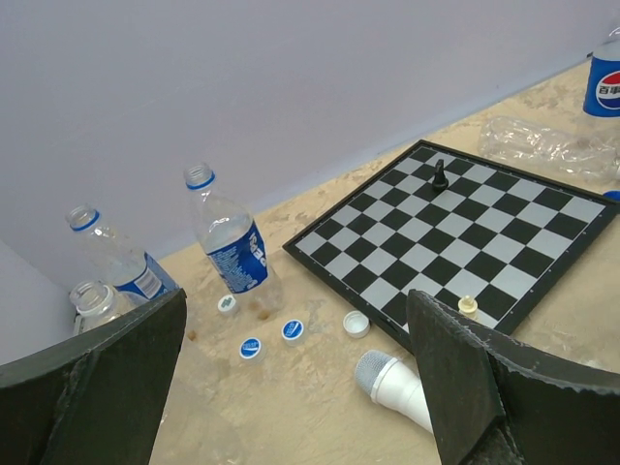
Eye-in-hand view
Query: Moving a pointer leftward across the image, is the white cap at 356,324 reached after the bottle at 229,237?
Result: no
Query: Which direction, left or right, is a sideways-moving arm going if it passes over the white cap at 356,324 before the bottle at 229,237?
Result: left
